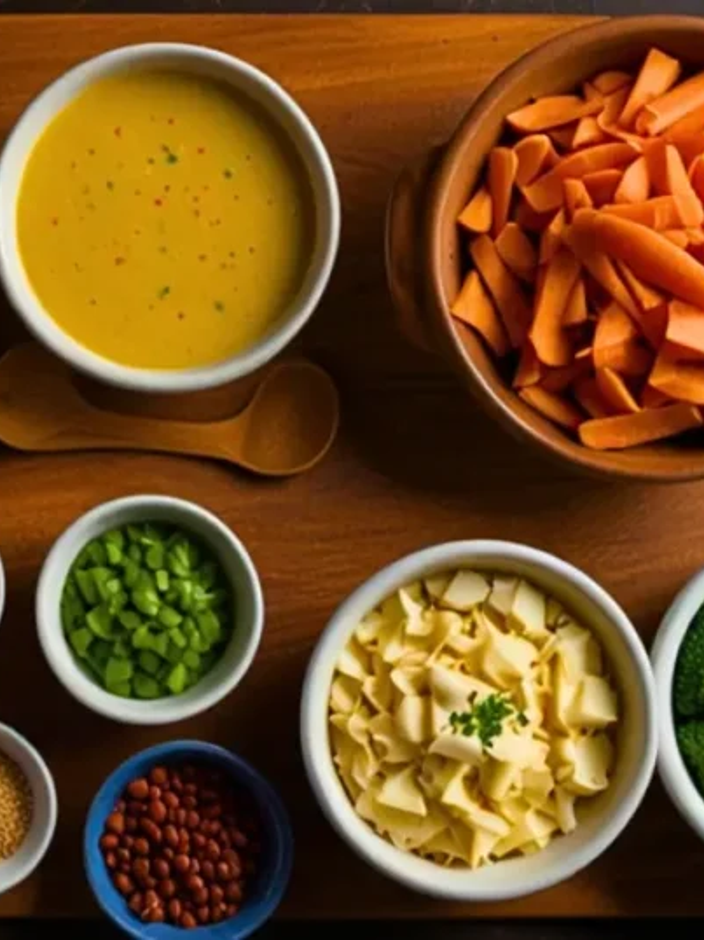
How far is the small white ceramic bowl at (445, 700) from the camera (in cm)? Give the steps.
Opposite edges: (477, 539), (477, 903)
Actual size ≈ 15.3 cm
Size in pixels = 903 − 539 = 364 px
Focal length ≈ 2360 px
Distance from the camera = focal length × actual size / size in pixels = 2360 × 15.3 / 364 = 99.2 cm
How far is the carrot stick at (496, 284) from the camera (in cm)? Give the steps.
Opposite edges: (474, 237), (525, 342)
Actual size ≈ 4.9 cm
Size in pixels = √((525 − 474)² + (342 − 237)²) = 117 px
Distance from the camera = focal length × actual size / size in pixels = 2360 × 4.9 / 117 = 98.8 cm
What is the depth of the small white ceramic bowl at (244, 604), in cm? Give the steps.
Opposite edges: (34, 609), (265, 609)
Actual size ≈ 9.9 cm
Size in pixels = 265 − 34 = 231 px
Distance from the camera = focal length × actual size / size in pixels = 2360 × 9.9 / 231 = 101.1 cm
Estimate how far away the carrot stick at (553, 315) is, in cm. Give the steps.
Opposite edges: (564, 250), (549, 367)
Actual size ≈ 4.9 cm
Size in pixels = √((564 − 549)² + (367 − 250)²) = 118 px
Distance from the camera = focal length × actual size / size in pixels = 2360 × 4.9 / 118 = 98.0 cm
